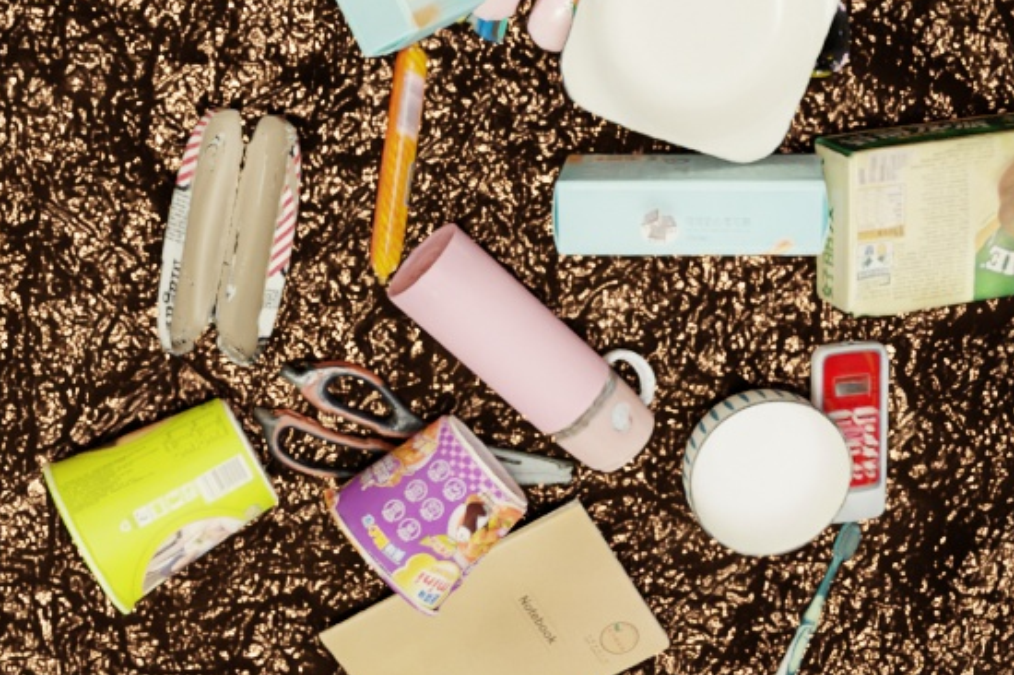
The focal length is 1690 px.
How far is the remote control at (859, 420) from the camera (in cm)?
121.9
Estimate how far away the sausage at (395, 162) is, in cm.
110.3
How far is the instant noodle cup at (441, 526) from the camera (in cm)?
112.2
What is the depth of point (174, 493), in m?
1.050
